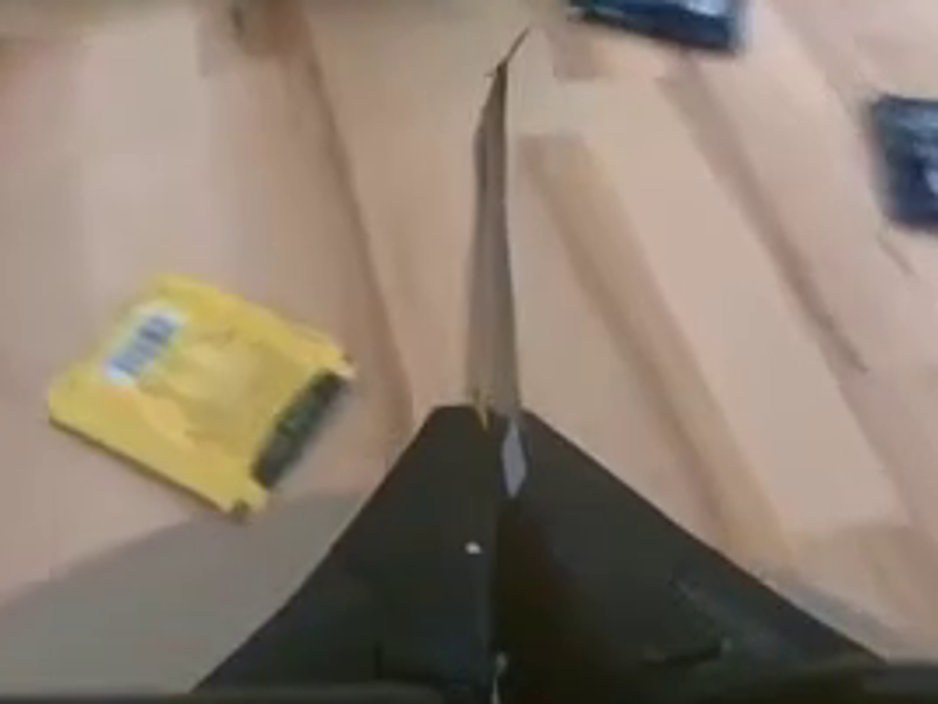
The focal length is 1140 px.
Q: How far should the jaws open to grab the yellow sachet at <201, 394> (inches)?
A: Approximately 2.7 inches.
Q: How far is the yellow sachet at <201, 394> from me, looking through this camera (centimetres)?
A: The yellow sachet at <201, 394> sits about 33.3 centimetres away.
